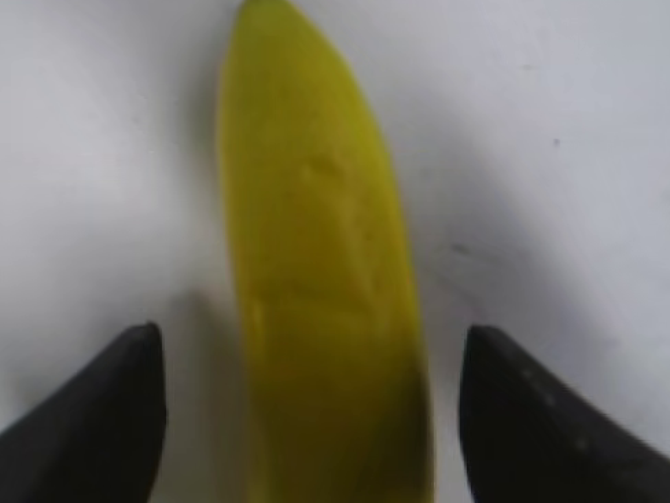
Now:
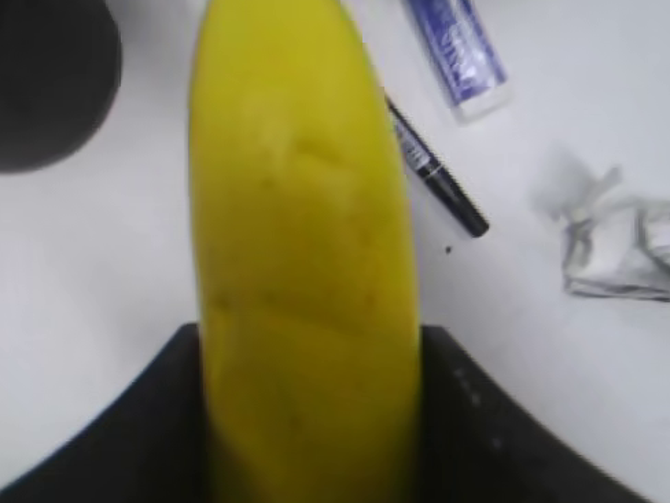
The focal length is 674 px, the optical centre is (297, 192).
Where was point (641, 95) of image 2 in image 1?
out of view
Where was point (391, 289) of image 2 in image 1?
moved
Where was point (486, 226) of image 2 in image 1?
out of view
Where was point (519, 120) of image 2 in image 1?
out of view
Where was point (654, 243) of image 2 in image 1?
out of view
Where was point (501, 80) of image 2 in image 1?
out of view
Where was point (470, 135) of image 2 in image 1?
out of view
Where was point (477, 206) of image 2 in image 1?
out of view
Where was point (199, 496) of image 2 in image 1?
on the gripper
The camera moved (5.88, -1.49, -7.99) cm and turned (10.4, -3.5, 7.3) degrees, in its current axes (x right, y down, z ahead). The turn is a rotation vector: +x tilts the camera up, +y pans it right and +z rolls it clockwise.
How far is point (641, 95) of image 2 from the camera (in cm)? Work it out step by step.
In image 1: out of view, so can't triangulate
Estimated depth ≈ 23.7 cm
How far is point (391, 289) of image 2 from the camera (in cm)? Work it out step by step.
In image 1: it moved, so can't triangulate
Estimated depth ≈ 9.3 cm
